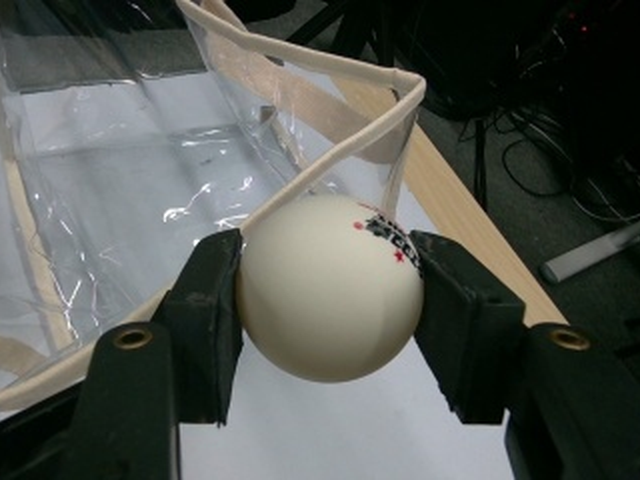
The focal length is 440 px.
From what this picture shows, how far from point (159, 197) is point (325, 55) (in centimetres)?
20.5

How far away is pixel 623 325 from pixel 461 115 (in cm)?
84.2

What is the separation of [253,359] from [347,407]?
0.08m

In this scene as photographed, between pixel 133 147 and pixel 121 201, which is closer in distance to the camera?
pixel 121 201

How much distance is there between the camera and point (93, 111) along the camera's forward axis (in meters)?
0.38

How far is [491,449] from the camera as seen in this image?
1.127 ft

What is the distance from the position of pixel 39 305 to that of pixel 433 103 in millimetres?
1535

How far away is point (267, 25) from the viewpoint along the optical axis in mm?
1507

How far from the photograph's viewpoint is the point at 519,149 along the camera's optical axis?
5.411 feet

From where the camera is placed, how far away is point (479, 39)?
1425 mm

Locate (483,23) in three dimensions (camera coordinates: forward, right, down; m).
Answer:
(1.387, 0.506, -0.678)

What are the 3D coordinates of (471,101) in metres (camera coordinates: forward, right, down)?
(1.572, 0.530, -0.491)

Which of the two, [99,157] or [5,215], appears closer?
[5,215]

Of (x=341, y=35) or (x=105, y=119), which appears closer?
(x=105, y=119)

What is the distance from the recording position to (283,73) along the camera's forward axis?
0.28 metres

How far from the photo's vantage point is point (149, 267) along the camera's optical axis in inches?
12.81

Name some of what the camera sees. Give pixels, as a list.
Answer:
- white ball [327, 289]

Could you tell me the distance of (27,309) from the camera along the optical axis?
283 mm
